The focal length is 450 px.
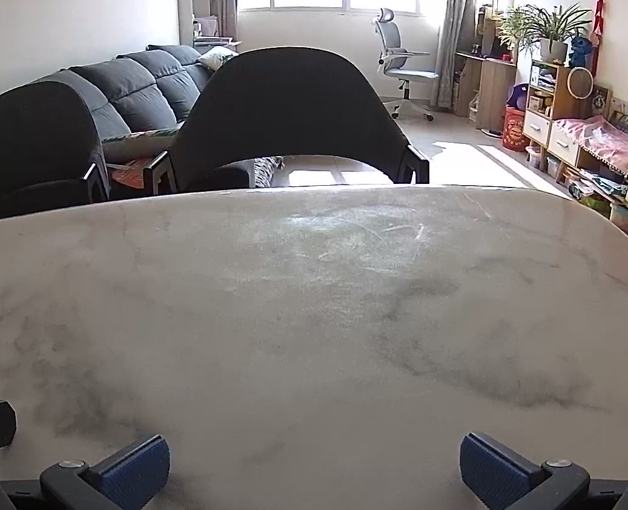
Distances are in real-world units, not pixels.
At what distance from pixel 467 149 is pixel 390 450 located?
352.8cm

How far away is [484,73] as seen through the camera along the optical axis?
3.805 meters

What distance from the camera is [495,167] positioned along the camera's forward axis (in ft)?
9.869

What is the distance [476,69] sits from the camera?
13.653 ft

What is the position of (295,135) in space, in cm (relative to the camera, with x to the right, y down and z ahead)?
(-3.9, -26.2, 96.9)

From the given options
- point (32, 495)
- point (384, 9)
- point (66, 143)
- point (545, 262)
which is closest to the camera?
point (32, 495)

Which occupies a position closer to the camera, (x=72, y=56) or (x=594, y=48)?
(x=72, y=56)

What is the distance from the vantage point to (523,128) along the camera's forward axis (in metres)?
3.190

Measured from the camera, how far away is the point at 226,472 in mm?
146

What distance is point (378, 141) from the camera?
94.6cm

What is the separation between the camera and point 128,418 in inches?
6.54

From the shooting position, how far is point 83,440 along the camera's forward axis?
0.154 m

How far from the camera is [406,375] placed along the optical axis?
19.0cm

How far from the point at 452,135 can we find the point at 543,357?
3.891 metres

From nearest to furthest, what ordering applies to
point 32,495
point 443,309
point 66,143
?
point 32,495 → point 443,309 → point 66,143

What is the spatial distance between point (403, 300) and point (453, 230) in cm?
10.2

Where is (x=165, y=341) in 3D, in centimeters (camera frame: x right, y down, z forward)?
(-7.2, 4.0, 20.9)

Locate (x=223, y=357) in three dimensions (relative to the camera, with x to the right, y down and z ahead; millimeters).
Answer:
(-42, 46, 200)

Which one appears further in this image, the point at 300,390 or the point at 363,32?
the point at 363,32

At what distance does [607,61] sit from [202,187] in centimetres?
285.5

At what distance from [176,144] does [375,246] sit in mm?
712

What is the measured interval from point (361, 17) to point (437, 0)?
0.861 metres
